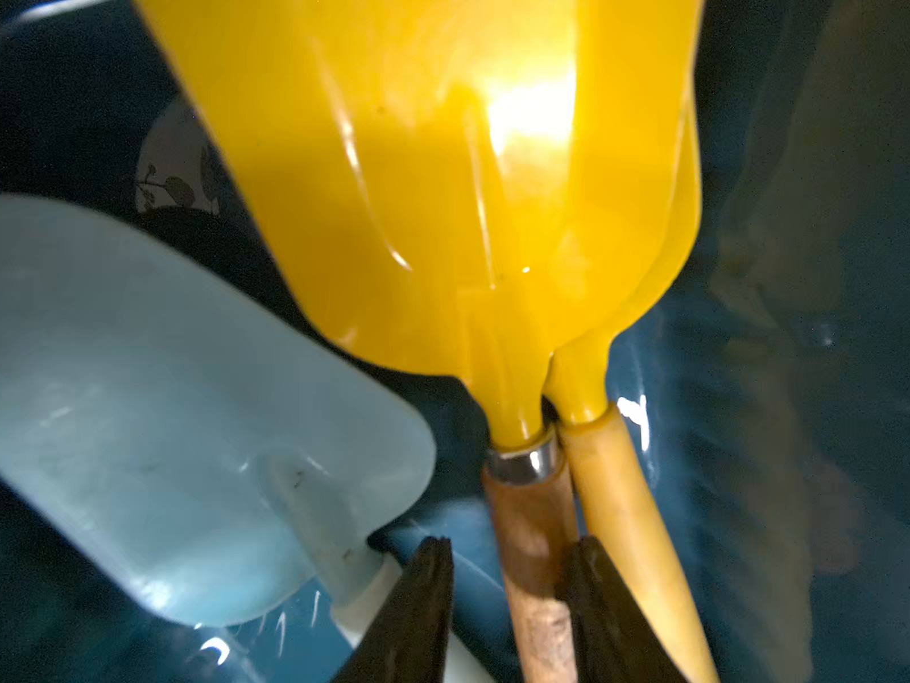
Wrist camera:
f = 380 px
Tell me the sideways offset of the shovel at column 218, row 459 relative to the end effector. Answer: 6.3 cm left.
